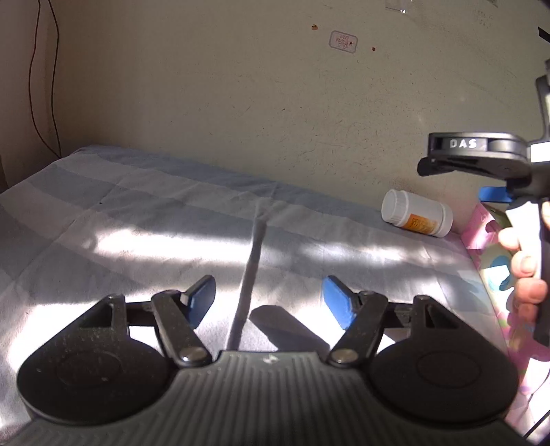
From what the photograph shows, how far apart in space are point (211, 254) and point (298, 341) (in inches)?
4.15

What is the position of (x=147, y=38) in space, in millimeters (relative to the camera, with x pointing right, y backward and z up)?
(-178, -277, 270)

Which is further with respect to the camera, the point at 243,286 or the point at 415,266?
the point at 415,266

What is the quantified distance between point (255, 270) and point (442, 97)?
12.62 inches

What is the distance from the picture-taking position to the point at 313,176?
1.176 ft

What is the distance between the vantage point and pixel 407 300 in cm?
20.8

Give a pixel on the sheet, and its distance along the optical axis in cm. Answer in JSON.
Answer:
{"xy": [138, 223], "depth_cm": 23.5}

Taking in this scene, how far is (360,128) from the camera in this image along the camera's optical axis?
307mm

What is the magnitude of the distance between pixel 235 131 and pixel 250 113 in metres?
0.04

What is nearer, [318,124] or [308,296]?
[308,296]

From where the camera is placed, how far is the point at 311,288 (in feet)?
0.68

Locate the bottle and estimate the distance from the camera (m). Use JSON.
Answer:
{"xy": [418, 213], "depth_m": 0.298}

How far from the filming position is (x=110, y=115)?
0.36 metres

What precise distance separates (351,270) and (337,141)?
179 millimetres

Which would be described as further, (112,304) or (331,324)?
(331,324)

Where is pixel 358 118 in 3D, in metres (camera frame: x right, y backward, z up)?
(0.117, -0.300, 0.132)

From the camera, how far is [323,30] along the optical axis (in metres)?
0.24

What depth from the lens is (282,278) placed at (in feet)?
0.69

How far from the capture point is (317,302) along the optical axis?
0.20m
